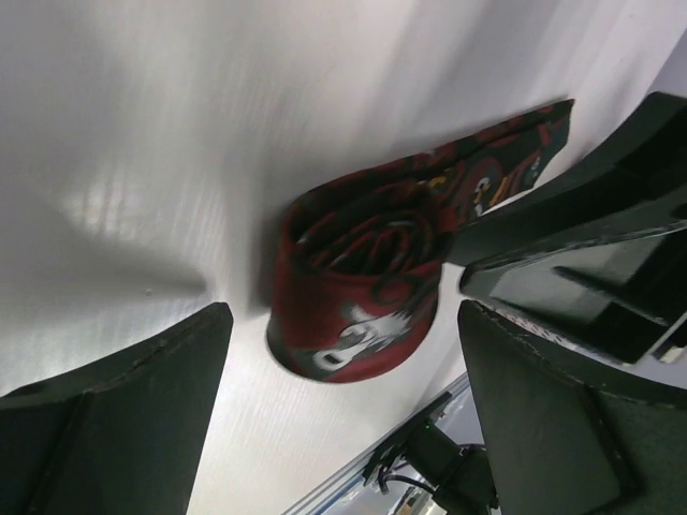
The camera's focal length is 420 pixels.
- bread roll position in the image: can't see any bread roll
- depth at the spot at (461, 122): 8 in
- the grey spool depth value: no grey spool in this image
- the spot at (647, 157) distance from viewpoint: 7 in
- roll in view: yes
